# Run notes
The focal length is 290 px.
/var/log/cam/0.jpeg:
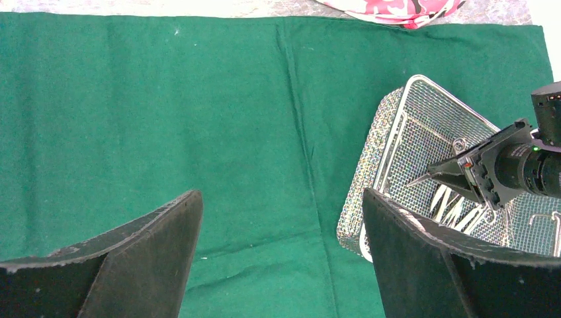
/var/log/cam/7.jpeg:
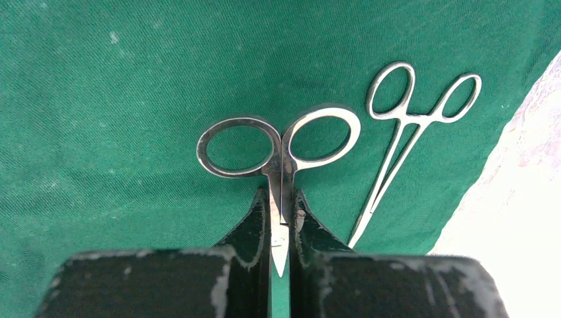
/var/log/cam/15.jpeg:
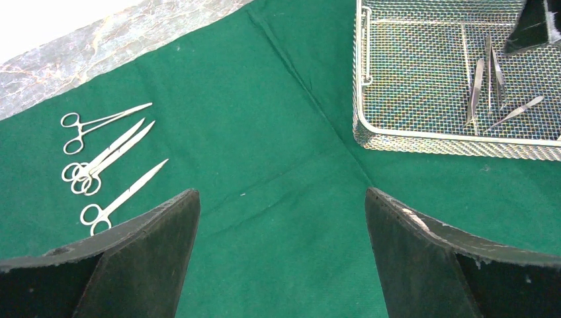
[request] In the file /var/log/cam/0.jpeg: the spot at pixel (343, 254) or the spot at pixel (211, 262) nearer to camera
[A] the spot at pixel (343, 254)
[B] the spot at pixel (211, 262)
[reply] B
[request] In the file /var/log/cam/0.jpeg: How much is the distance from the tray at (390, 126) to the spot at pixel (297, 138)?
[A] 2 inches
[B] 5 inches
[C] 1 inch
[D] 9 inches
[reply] B
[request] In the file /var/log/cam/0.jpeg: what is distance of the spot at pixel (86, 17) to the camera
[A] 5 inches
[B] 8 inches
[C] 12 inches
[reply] C
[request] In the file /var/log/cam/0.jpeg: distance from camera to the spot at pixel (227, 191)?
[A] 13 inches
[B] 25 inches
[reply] A
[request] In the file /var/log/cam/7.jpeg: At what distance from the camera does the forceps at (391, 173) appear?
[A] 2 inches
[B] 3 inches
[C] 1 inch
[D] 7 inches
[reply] D
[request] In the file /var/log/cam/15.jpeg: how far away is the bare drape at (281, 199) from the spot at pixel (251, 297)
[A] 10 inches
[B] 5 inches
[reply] B
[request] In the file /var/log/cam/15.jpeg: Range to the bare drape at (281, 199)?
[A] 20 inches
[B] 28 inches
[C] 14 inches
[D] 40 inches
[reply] C
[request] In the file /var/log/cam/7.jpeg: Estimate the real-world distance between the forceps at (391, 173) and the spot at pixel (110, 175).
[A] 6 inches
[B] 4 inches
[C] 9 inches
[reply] A
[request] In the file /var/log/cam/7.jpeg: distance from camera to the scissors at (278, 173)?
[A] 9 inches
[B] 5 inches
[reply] B
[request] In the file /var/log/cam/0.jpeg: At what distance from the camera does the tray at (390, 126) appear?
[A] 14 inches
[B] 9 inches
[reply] A
